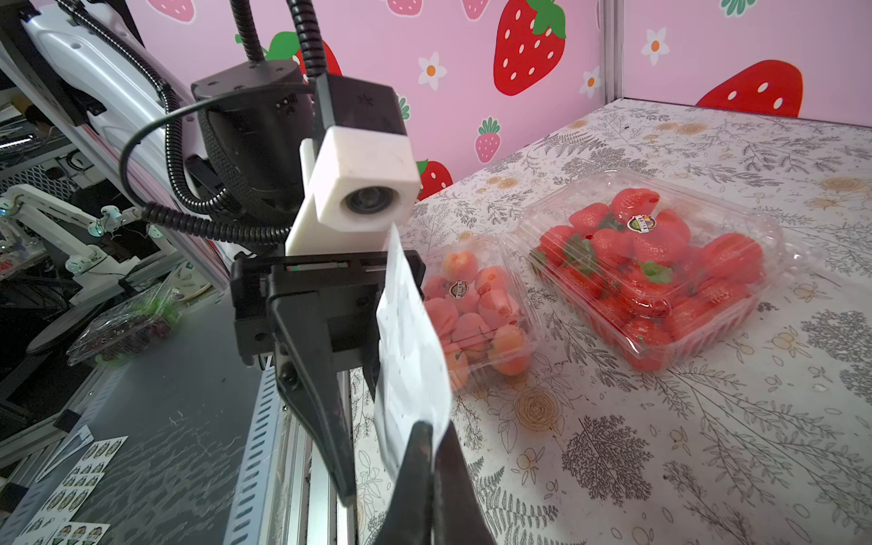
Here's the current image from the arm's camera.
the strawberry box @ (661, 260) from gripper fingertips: 278 millimeters
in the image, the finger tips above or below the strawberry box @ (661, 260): below
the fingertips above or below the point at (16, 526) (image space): above
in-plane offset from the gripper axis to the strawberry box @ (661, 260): 205 millimeters to the right, 29 millimeters down
